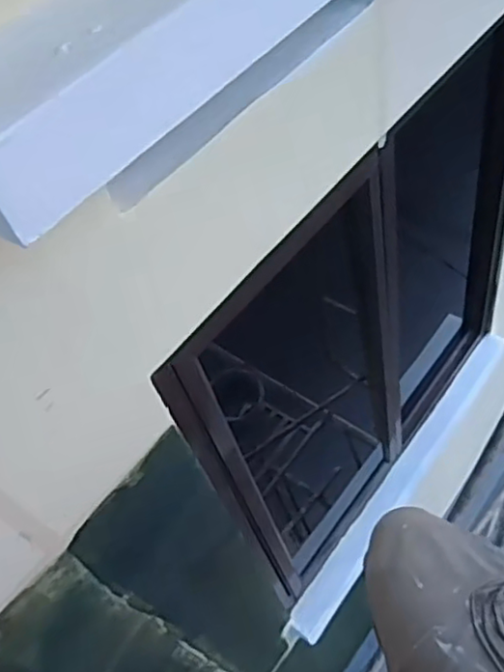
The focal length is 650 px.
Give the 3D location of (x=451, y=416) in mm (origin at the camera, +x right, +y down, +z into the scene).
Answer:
(645, 260, 2039)

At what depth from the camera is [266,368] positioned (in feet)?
9.570

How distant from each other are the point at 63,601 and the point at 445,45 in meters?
1.428

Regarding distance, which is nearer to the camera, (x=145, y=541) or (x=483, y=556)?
(x=483, y=556)

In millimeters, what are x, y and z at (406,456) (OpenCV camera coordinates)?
(489, 377, 2001)

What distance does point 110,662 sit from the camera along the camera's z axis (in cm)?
106.7

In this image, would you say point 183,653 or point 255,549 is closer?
point 183,653

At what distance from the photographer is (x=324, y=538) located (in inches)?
69.28

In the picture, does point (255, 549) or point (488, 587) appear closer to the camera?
point (488, 587)

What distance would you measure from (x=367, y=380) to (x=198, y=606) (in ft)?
4.174

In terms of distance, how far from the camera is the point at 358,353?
7.543ft

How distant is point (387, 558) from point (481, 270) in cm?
143.5

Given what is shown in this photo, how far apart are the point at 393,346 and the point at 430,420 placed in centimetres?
67.5

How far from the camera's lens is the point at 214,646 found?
1370 mm

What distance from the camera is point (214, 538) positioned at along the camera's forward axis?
44.26 inches

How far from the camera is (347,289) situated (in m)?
2.073

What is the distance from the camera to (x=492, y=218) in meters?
1.705

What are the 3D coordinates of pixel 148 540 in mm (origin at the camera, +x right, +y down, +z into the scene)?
(-147, 296, 971)

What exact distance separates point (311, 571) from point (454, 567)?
125.8 cm

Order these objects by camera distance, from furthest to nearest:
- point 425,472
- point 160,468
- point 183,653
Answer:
point 425,472
point 183,653
point 160,468

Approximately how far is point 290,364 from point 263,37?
2.348 metres

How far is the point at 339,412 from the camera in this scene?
2.877 meters

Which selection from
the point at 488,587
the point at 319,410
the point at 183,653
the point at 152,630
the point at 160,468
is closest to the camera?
the point at 488,587
